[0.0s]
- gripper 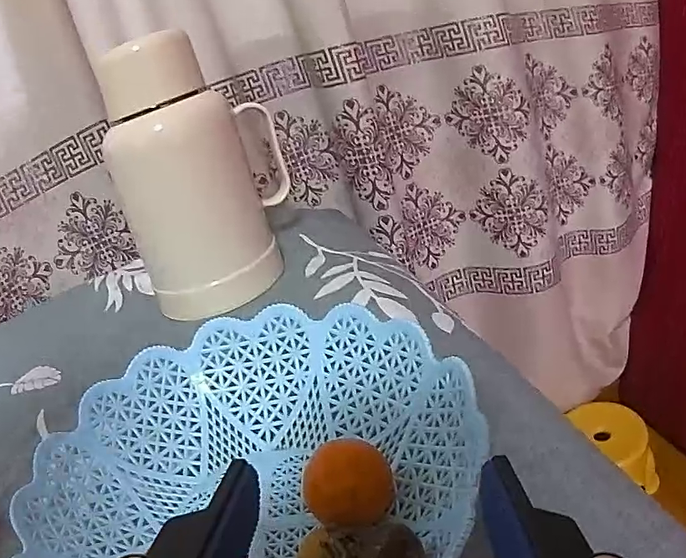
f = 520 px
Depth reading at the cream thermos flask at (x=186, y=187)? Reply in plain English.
Its depth is about 40.1 centimeters.

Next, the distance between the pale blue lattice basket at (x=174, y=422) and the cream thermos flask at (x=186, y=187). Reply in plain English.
20.3 centimeters

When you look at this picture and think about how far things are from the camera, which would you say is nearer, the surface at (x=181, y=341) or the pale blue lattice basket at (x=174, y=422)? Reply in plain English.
The pale blue lattice basket at (x=174, y=422) is nearer the lens.

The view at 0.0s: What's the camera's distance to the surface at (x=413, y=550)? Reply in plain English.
Maybe 14.4 centimeters.

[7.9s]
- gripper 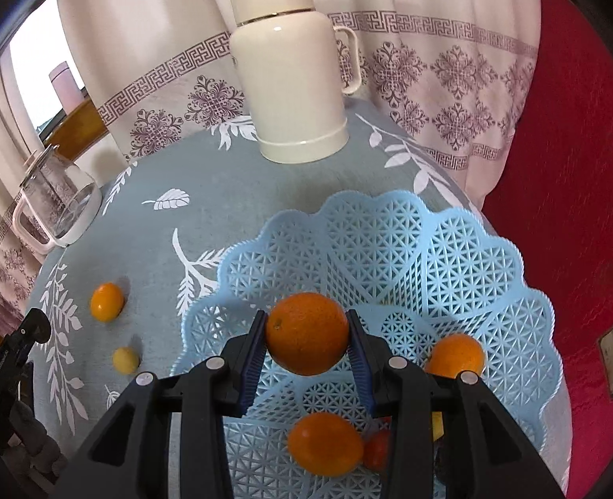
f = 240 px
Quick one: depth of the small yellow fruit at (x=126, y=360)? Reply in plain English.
The small yellow fruit at (x=126, y=360) sits about 15.3 centimeters away.

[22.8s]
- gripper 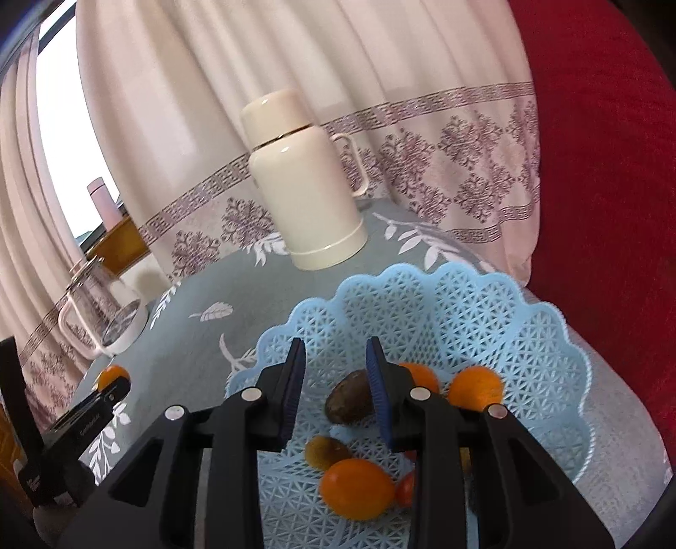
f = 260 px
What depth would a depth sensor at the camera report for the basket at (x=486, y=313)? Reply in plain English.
Its depth is about 15.8 centimeters.

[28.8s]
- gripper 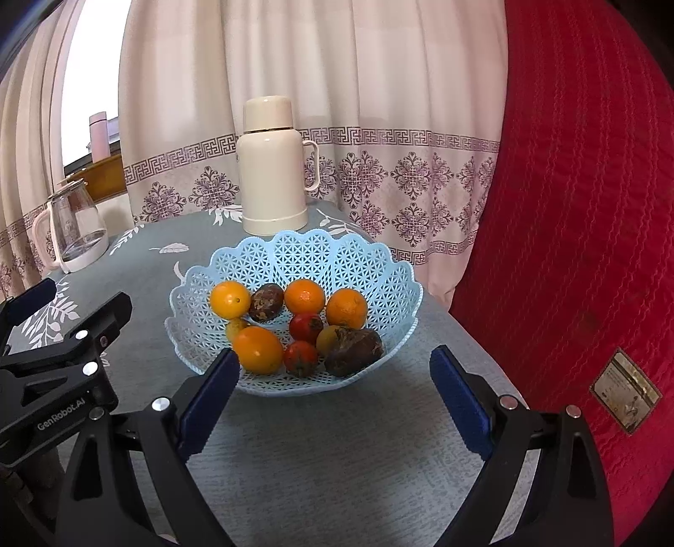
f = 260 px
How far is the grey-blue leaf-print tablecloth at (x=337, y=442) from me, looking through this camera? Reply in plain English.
14.0 centimeters from the camera.

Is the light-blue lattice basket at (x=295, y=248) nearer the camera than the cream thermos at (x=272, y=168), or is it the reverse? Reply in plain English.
It looks like the light-blue lattice basket is nearer.

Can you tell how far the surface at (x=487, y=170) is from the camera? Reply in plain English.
Somewhere near 84.5 centimeters.

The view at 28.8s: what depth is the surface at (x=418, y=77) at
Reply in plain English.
Maybe 56.4 centimeters.

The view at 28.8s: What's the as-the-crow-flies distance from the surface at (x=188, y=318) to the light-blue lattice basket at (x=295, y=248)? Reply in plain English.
That's roughly 15.0 centimeters.

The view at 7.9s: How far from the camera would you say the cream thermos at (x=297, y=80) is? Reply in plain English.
The camera is 21.1 centimeters from the cream thermos at (x=297, y=80).

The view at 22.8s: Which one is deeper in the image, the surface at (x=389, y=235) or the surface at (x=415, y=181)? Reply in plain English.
I think the surface at (x=415, y=181).

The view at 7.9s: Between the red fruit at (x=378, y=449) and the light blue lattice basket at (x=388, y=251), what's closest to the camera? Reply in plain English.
The red fruit is nearer the lens.

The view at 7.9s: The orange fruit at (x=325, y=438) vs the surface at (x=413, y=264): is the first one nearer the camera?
yes

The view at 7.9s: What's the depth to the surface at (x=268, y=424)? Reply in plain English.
I'd say 11.8 centimeters.

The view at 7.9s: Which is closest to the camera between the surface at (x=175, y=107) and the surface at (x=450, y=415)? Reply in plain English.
The surface at (x=450, y=415) sits closer.

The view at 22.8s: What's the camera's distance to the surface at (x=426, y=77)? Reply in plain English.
47.2 centimeters or so.

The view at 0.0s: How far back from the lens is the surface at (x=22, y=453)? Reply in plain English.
Around 31.4 centimeters.

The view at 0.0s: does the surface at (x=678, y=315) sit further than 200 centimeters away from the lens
no

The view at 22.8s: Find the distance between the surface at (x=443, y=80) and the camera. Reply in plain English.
It's about 46.2 centimeters away.

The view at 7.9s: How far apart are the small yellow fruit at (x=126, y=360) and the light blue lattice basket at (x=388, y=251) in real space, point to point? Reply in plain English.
Best guess: 23.6 centimeters.

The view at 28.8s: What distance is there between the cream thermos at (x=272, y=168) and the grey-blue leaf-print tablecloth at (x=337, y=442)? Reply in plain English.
Roughly 39.3 centimeters.

